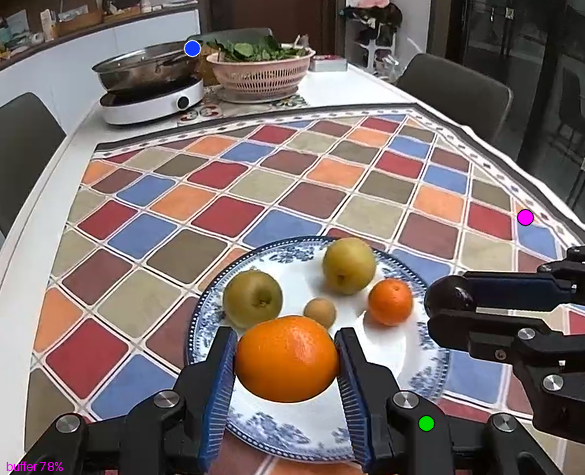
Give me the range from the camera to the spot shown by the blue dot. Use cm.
60.2
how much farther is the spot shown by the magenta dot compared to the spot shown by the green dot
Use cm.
34.4
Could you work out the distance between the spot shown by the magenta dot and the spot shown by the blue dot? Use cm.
68.1
